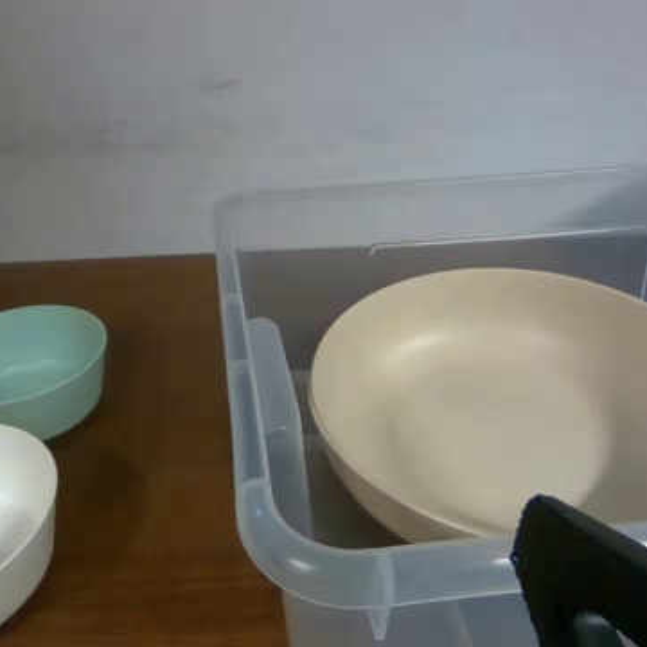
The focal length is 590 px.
If you stood in front of the camera, facing it, which way, right or left, would you turn your head to look straight at the mint green bowl at (13, 371)?
Right
Ignoring the half of the frame that the part of the white bowl at (513, 385) is missing from, which half remains to look at, left or right?
Right
